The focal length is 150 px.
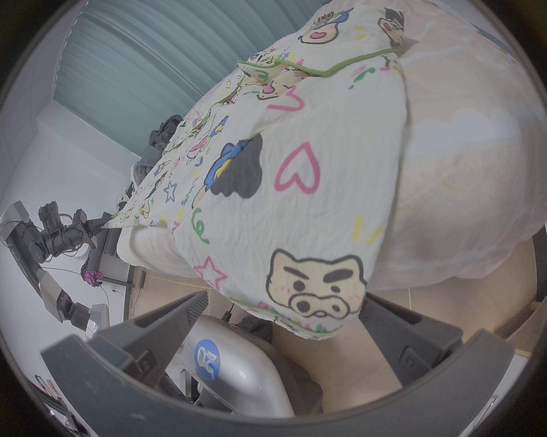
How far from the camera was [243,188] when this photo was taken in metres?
0.070

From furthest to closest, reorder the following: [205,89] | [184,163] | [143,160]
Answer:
[205,89] → [143,160] → [184,163]

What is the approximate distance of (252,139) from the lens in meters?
0.069

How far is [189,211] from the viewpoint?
0.092 meters

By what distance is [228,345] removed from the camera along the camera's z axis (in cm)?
23.1

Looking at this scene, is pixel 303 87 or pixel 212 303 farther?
pixel 212 303

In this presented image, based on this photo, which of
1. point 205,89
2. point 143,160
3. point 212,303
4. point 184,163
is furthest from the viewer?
point 205,89

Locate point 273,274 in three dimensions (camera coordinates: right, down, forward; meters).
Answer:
(0.000, 0.028, 0.070)

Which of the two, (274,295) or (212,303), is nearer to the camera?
(274,295)

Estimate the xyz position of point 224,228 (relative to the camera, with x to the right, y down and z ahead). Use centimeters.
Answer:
(-2.6, 0.6, 7.7)

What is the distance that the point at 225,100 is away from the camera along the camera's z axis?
17.9 cm

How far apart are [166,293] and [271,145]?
131.7 centimetres

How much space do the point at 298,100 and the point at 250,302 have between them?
12.4 centimetres

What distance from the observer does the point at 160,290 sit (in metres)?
0.971

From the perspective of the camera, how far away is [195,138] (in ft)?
0.584

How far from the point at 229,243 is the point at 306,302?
5.0 centimetres

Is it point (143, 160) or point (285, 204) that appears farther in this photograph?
point (143, 160)

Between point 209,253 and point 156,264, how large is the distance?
33.1 centimetres

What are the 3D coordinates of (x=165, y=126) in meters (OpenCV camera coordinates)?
(-0.559, -0.477, 0.582)

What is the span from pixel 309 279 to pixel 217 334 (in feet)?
1.091

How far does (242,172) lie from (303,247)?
46mm

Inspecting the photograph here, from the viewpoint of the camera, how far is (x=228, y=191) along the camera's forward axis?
7.5 centimetres

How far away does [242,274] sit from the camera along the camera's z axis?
80 millimetres
